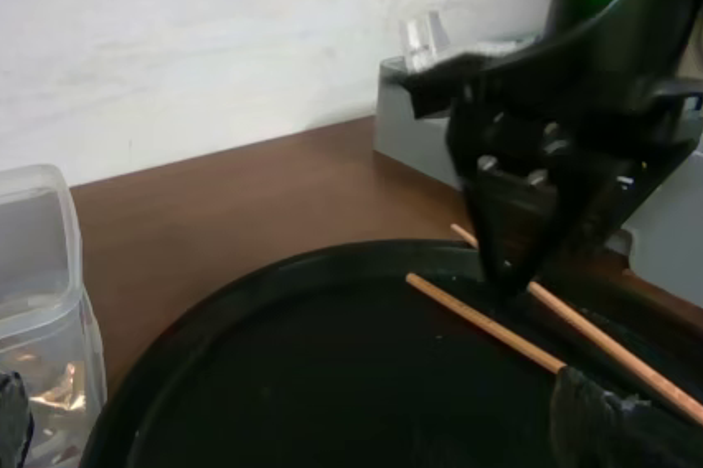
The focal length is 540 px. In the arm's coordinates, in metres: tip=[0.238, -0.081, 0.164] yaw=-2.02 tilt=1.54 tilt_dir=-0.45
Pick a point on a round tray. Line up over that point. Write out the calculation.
Round tray: pixel (309, 393)
Spot straight below the gripper: below the image
Error right in the image ≈ 0.000 m
Error up in the image ≈ 0.163 m
Image right, in the arm's axes = (cos(yaw), sin(yaw)) = (cos(-2.02), sin(-2.02)) = (-0.434, -0.901)
Image up, in the arm's axes = (-sin(yaw), cos(yaw)) = (0.901, -0.434)
Move = error right * image right + error up * image up = 0.000 * (-0.434, -0.901) + 0.163 * (0.901, -0.434) = (0.147, -0.071) m
Goal = tip + move = (0.238, -0.081) + (0.147, -0.071) = (0.385, -0.152) m
Distance to move = sqrt(0.147^2 + (-0.071)^2) = 0.163 m
Already lined up (within 0.02 m)? 0.163 >= 0.02, so no
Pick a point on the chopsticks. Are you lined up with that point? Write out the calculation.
Chopsticks: pixel (507, 336)
Spot straight below the gripper: below the image
Error right in the image ≈ 0.129 m
Error up in the image ≈ 0.199 m
Image right, in the arm's axes = (cos(yaw), sin(yaw)) = (cos(-2.02), sin(-2.02)) = (-0.434, -0.901)
Image up, in the arm's axes = (-sin(yaw), cos(yaw)) = (0.901, -0.434)
Move = error right * image right + error up * image up = 0.129 * (-0.434, -0.901) + 0.199 * (0.901, -0.434) = (0.123, -0.203) m
Goal = tip + move = (0.238, -0.081) + (0.123, -0.203) = (0.361, -0.284) m
Distance to move = sqrt(0.123^2 + (-0.203)^2) = 0.237 m
Lined up (within 0.02 m)? 0.237 >= 0.02, so no
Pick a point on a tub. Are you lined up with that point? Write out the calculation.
Tub: pixel (65, 355)
Spot straight below the gripper: below the image
Error right in the image ≈ -0.121 m
Error up in the image ≈ 0.135 m
Image right, in the arm's axes = (cos(yaw), sin(yaw)) = (cos(-2.02), sin(-2.02)) = (-0.434, -0.901)
Image up, in the arm's axes = (-sin(yaw), cos(yaw)) = (0.901, -0.434)
Move = error right * image right + error up * image up = -0.121 * (-0.434, -0.901) + 0.135 * (0.901, -0.434) = (0.174, 0.050) m
Goal = tip + move = (0.238, -0.081) + (0.174, 0.050) = (0.412, -0.031) m
Distance to move = sqrt(0.174^2 + 0.050^2) = 0.181 m
Lined up (within 0.02 m)? 0.181 >= 0.02, so no
